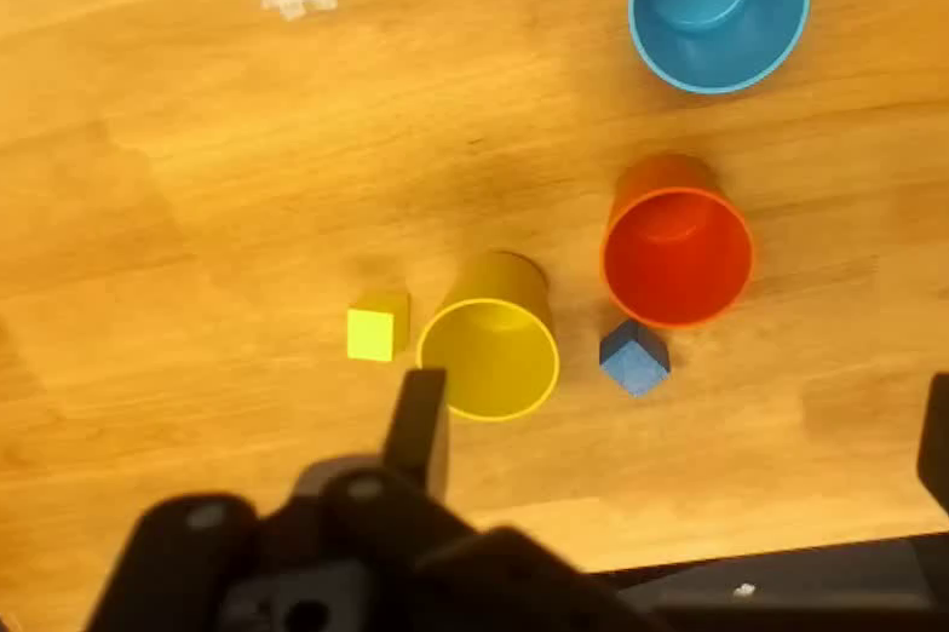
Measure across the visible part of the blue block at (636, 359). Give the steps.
Real size ~ 4.3 cm
Endpoints: (610, 333), (660, 384)
Size in pixels = sqrt((660 - 610)**2 + (384 - 333)**2) = 71 px
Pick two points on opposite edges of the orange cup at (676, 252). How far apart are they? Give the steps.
Real size ~ 9.2 cm
Endpoints: (676, 155), (676, 325)
Size in pixels = 325 - 155 = 170 px
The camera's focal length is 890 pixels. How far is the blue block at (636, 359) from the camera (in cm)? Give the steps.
Depth = focal length * real size / size in pixels = 890 * 4.3 / 71 = 53.9 cm
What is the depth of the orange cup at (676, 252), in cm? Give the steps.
Depth = focal length * real size / size in pixels = 890 * 9.2 / 170 = 48.2 cm
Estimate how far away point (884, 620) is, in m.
0.094
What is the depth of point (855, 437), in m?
0.584
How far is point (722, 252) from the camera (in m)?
0.478
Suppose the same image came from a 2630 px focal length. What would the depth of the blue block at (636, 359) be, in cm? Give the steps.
Depth = focal length * real size / size in pixels = 2630 * 4.3 / 71 = 159.3 cm
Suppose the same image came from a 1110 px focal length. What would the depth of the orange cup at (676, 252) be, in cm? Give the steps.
Depth = focal length * real size / size in pixels = 1110 * 9.2 / 170 = 60.1 cm
